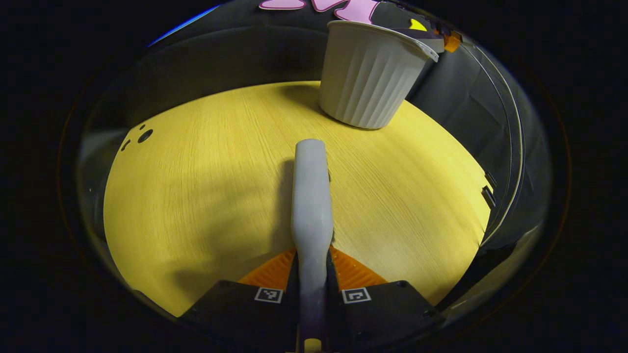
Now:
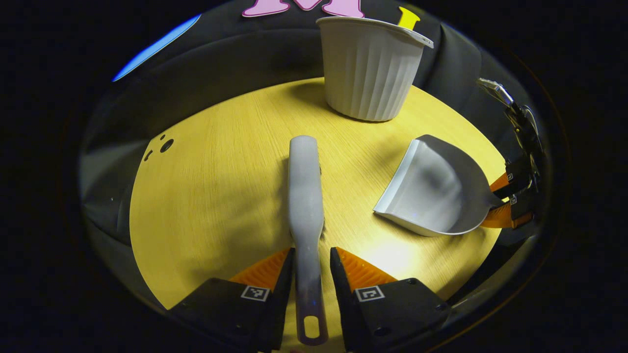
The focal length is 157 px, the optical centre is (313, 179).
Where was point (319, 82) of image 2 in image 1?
[312, 85]
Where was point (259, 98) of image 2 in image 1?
[248, 95]
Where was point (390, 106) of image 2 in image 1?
[384, 115]
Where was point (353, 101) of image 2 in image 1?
[349, 107]
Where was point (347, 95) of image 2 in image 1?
[343, 100]
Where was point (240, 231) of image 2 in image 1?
[224, 236]
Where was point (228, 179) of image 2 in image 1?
[210, 177]
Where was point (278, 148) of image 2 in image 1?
[267, 147]
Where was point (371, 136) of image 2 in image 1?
[362, 143]
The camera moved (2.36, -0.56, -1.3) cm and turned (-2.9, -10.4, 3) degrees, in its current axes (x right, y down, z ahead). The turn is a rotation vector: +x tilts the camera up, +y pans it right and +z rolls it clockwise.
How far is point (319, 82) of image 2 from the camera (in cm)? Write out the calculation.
Same point in image 1: (312, 85)
Lens distortion: too large to triangulate
Estimated depth ≈ 34.9 cm
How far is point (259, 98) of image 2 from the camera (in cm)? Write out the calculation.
Same point in image 1: (248, 95)
Lens distortion: too large to triangulate
Estimated depth ≈ 31.3 cm
